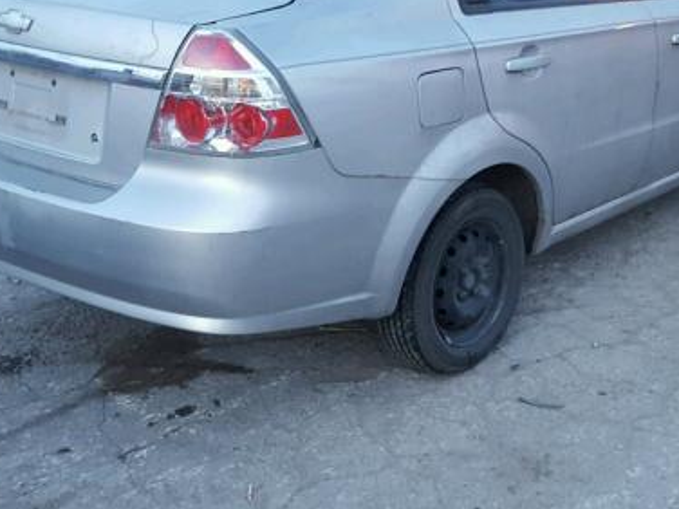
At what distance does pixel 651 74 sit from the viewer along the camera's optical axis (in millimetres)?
4061

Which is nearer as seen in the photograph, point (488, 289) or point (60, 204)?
point (60, 204)

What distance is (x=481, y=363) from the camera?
12.2 feet

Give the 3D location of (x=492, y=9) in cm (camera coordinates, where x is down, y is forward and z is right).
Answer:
(-79, 342, 49)

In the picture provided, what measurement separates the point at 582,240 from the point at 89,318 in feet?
7.01

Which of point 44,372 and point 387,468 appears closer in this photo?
point 387,468

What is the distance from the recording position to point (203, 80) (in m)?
2.79

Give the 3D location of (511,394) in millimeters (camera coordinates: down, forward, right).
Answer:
(455, 3521, 562)

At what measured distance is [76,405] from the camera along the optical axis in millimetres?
3526

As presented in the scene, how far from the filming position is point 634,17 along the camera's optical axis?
394 centimetres

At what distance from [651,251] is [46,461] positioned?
106 inches

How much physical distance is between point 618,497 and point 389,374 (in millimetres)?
955

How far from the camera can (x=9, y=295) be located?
4.31 meters

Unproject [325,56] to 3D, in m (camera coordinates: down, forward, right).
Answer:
(-0.53, 2.91, -0.04)

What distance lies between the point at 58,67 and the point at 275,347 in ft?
4.34

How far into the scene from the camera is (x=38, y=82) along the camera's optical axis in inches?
124

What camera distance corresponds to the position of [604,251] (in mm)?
4663

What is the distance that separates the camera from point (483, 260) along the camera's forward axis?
3.66 metres

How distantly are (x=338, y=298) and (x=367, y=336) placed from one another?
0.82m

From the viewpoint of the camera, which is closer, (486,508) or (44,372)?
(486,508)

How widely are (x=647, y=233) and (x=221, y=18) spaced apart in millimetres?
2690
